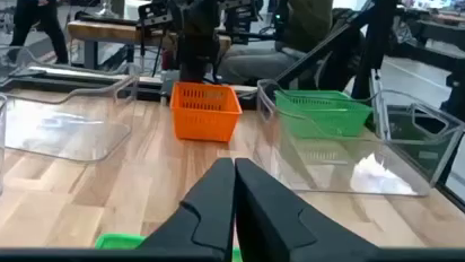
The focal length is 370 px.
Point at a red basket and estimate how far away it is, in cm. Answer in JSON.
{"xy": [196, 97], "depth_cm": 67.0}
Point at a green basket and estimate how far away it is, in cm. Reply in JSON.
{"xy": [330, 108], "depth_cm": 71.0}
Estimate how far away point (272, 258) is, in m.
0.069
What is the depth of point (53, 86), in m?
0.745
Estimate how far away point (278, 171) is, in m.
0.529
